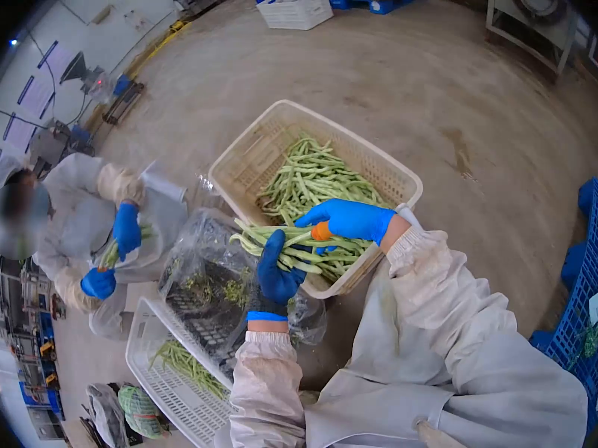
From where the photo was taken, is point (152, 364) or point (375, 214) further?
point (152, 364)

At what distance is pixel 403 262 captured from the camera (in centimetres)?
27.0

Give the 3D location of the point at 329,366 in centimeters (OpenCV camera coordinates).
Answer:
(11.3, 54.4, 75.6)

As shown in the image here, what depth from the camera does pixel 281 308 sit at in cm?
36.2

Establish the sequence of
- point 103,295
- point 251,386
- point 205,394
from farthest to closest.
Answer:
point 205,394
point 103,295
point 251,386

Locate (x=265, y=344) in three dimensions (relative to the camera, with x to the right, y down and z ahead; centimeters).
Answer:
(-5.1, 17.7, 30.3)

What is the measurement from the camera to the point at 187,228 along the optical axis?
746 mm

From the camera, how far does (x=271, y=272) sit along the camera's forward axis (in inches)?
14.24

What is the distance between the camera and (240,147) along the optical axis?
0.806 m

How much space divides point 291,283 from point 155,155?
6.162 feet

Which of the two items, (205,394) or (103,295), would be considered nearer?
(103,295)

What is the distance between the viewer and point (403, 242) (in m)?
0.287

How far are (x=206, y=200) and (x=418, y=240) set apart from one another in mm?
1147

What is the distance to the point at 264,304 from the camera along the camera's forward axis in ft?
1.129

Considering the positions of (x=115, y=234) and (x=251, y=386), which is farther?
(x=115, y=234)

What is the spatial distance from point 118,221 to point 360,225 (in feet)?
2.070

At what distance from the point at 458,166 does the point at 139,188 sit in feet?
4.068

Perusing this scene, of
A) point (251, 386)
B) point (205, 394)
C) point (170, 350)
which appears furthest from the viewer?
point (170, 350)

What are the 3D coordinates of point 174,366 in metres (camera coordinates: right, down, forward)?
(-0.656, 0.720, 0.893)

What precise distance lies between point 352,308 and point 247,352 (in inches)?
21.23

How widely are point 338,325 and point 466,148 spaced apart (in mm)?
989

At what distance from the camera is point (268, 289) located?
1.151 feet

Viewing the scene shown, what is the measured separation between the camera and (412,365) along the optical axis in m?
0.312
